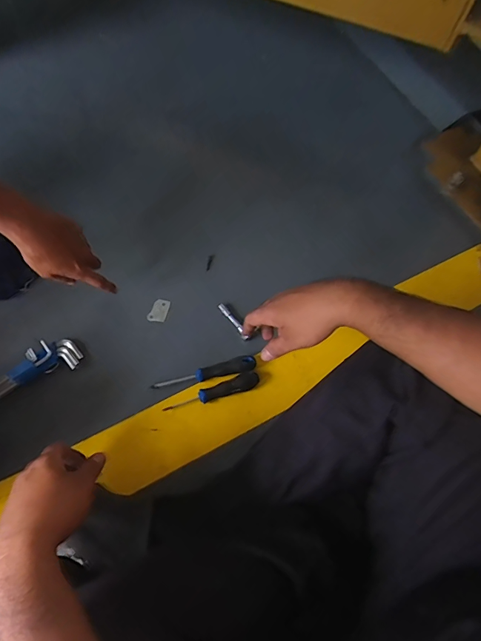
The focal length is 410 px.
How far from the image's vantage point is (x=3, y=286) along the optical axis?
2.313 ft

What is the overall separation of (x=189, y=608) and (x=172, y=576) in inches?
1.39

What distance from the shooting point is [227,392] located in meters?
0.652

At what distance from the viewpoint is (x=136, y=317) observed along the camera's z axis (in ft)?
2.550

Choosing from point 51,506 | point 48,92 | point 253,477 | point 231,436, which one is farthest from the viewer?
point 48,92

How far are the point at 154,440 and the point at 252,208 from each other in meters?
0.706

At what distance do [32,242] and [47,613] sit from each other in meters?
0.409

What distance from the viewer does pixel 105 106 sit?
86.2 centimetres

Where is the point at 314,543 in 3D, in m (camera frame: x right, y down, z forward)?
(0.082, 0.247, 0.456)

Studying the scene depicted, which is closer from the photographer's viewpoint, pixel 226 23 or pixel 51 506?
pixel 51 506

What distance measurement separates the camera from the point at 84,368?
67.0cm

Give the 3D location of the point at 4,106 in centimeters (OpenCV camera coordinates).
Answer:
(-51.6, -46.8, 89.5)

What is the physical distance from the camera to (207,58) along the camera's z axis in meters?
1.045

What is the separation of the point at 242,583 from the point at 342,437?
0.188 meters

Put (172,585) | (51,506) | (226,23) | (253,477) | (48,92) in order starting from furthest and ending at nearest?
(226,23) → (48,92) → (253,477) → (172,585) → (51,506)

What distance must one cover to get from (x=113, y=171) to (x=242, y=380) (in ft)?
1.848

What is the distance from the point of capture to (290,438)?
0.512 m

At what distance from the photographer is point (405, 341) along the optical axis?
1.388ft

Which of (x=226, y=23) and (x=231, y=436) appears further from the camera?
(x=226, y=23)

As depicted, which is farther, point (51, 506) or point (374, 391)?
point (374, 391)

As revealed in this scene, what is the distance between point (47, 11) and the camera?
100.9 centimetres

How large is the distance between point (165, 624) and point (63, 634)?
14.2cm

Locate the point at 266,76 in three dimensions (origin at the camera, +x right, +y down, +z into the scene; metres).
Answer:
(0.065, -0.613, 1.029)
